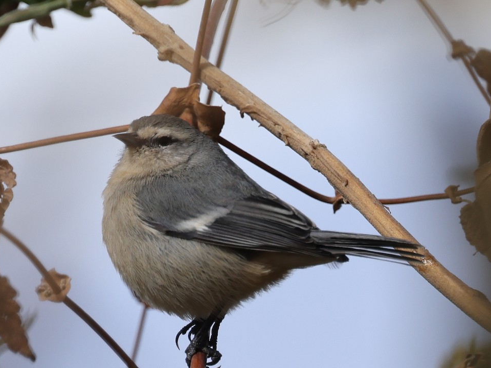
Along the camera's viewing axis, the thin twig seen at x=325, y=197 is 32.5 cm out.
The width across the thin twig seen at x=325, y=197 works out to 0.3 cm.
